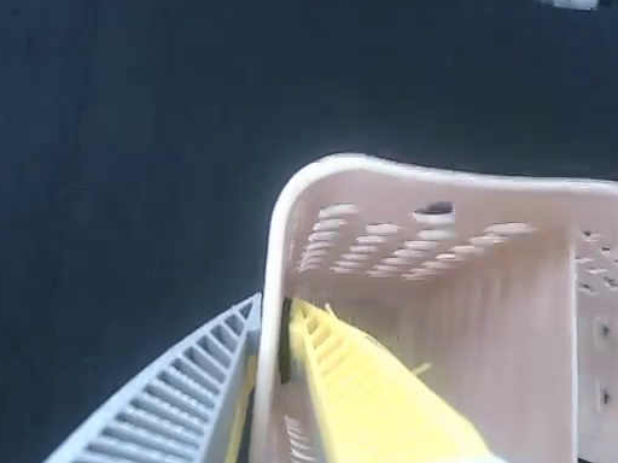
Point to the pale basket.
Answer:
[496,300]

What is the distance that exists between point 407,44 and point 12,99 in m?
0.22

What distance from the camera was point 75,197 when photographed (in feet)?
0.94

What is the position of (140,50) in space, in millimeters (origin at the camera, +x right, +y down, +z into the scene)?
(-92, -100, 305)

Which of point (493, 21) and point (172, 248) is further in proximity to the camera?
point (493, 21)

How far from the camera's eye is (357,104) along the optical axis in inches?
12.03

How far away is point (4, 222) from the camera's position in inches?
11.13

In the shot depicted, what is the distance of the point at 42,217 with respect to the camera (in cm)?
28.3

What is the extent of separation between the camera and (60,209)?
28.5 centimetres

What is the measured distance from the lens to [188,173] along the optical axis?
11.51 inches

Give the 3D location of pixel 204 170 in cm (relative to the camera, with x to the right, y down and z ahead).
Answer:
(-5.5, -3.2, 29.3)

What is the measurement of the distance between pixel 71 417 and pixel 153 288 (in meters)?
0.07

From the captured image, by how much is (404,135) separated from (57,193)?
187 millimetres

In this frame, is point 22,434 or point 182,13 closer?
point 22,434

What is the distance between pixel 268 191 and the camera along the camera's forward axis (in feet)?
0.97

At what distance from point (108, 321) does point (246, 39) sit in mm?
169

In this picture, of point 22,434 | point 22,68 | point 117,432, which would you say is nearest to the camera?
point 117,432

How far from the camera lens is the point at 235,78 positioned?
0.997 feet
